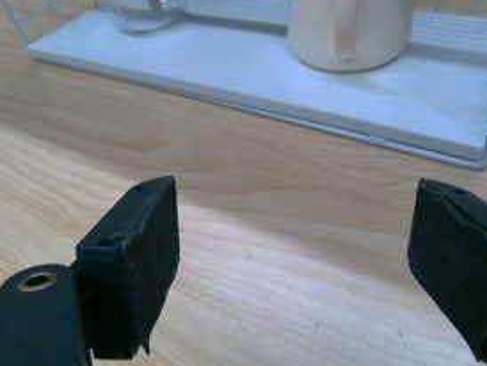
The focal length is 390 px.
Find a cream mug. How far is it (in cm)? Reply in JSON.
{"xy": [351, 13], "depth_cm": 20.1}
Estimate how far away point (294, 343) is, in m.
0.158
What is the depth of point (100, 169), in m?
0.249
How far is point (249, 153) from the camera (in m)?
0.240
